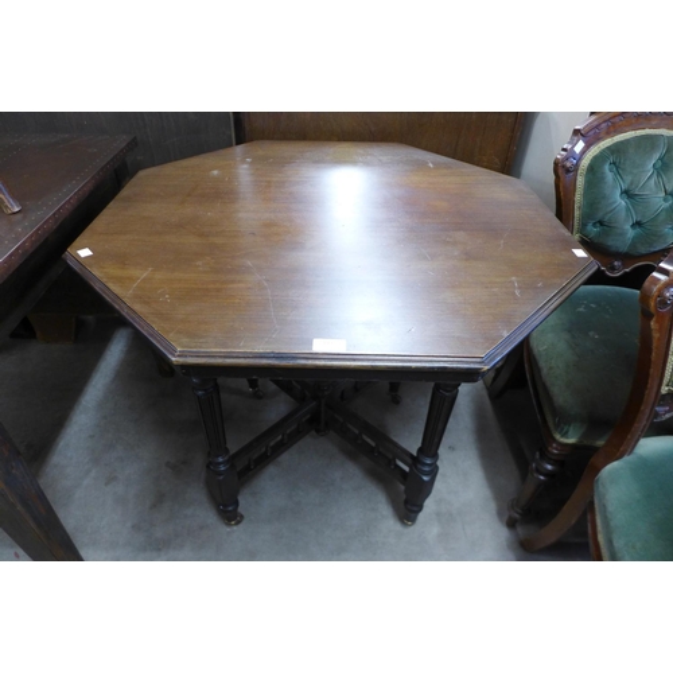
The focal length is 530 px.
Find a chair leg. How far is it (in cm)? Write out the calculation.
Position in the image: (537, 479)
Edges: (506, 524), (560, 446)
Span in pixels = √((560 - 506)² + (524 - 446)²) = 95 px
Actual span ≈ 21.8 cm
Depth = focal length · actual span / span in pixels = 530 · 21.8 / 95 = 121.6 cm
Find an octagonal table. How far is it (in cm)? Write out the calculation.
Position in the image: (330, 287)
Edges: (67, 259), (576, 287)
Span in pixels = √((576 - 67)² + (287 - 259)²) = 510 px
Actual span ≈ 105.2 cm
Depth = focal length · actual span / span in pixels = 530 · 105.2 / 510 = 109.3 cm
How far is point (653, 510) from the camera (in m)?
0.915
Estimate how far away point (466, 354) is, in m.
0.885
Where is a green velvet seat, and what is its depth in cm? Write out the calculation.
Position in the image: (586, 362)
Edges: (570, 443), (602, 287)
Span in pixels = √((602 - 570)² + (443 - 287)²) = 159 px
Actual span ≈ 36.3 cm
Depth = focal length · actual span / span in pixels = 530 · 36.3 / 159 = 121.0 cm
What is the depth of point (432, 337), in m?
0.910
